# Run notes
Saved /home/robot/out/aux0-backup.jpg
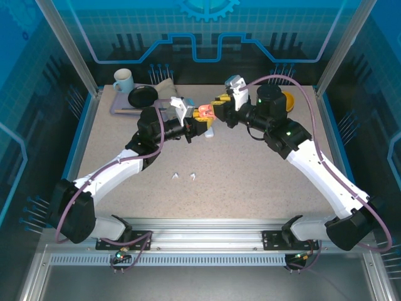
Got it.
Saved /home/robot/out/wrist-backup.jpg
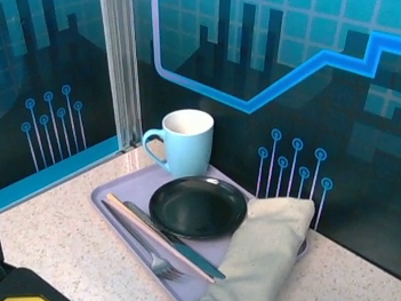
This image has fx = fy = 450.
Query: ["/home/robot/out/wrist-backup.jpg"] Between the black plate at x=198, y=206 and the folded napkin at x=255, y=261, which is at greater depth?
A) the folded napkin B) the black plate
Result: B
